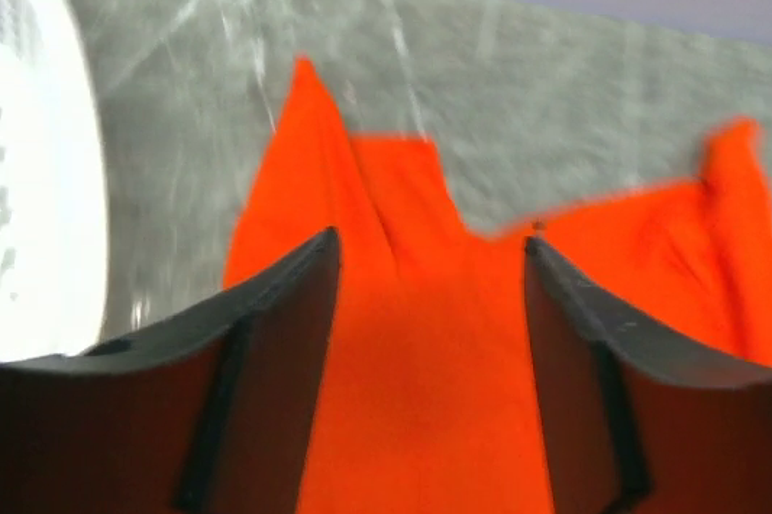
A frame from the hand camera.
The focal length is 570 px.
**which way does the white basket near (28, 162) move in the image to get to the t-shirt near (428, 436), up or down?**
down

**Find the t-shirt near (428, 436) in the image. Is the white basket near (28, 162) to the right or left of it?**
left

